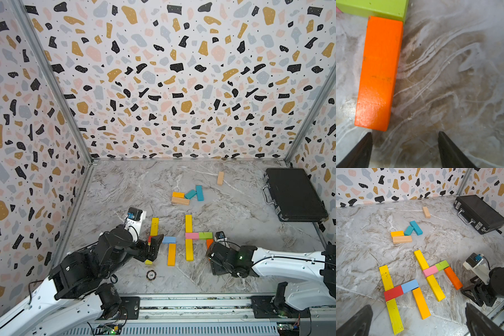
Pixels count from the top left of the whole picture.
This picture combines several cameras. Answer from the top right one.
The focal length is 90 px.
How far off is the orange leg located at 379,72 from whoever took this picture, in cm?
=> 7.5 cm
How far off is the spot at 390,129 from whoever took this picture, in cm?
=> 9.4 cm
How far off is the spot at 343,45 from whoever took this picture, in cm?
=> 8.1 cm
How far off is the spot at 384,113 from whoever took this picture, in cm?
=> 7.8 cm
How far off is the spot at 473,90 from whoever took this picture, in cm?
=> 10.3 cm
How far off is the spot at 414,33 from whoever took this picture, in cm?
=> 9.0 cm
